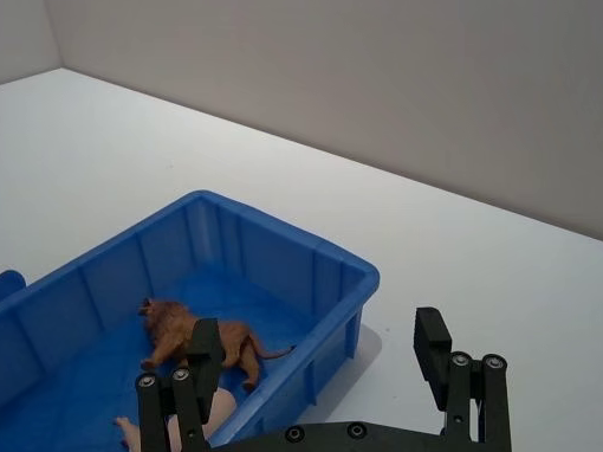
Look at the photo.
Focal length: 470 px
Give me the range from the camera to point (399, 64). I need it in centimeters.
roughly 49.8 cm

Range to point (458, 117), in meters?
roughly 0.490 m

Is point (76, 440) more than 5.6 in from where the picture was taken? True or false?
true

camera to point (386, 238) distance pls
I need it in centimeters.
roughly 45.5 cm

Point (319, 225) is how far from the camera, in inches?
roughly 18.7 in

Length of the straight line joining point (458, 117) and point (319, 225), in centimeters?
roughly 18.8 cm

